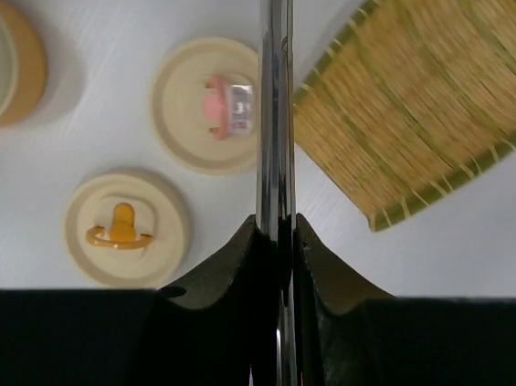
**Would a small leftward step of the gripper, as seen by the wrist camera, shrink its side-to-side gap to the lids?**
yes

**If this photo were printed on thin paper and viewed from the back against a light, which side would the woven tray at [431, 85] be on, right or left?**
left

